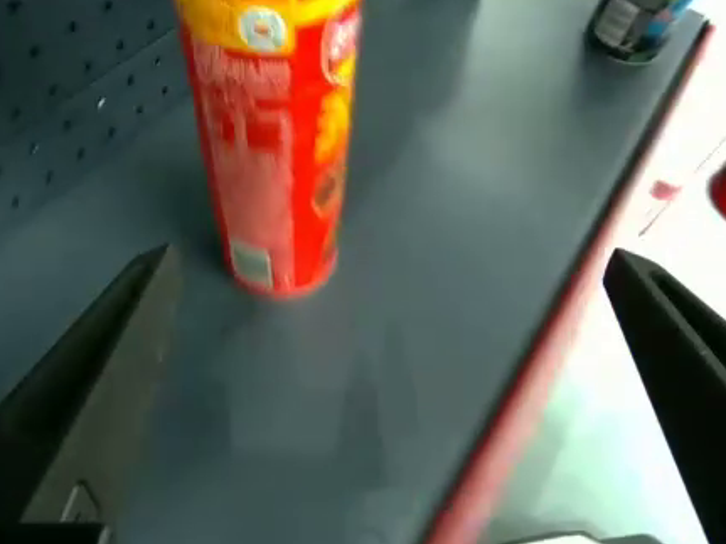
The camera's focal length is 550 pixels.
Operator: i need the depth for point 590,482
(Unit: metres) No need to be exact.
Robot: Depth: 1.20 metres.
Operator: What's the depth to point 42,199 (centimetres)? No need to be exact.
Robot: That's 33 centimetres.
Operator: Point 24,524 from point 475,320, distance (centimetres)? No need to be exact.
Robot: Somewhere around 27 centimetres.
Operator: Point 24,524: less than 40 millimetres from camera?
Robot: nope
